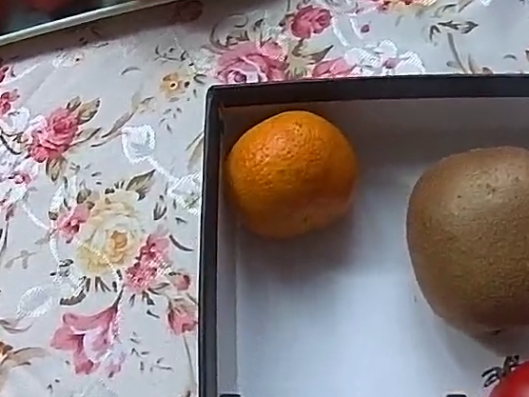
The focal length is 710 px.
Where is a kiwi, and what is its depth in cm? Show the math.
Pixel: (490, 216)
Endpoints: (475, 149), (508, 327)
Apparent size = √((508 − 475)² + (327 − 149)²) = 181 px
Real size ≈ 5.5 cm
Depth = focal length × real size ÷ apparent size = 710 × 5.5 ÷ 181 = 21.6 cm
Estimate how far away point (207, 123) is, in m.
0.22
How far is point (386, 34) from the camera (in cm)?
27.5
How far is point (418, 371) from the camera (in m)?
0.23
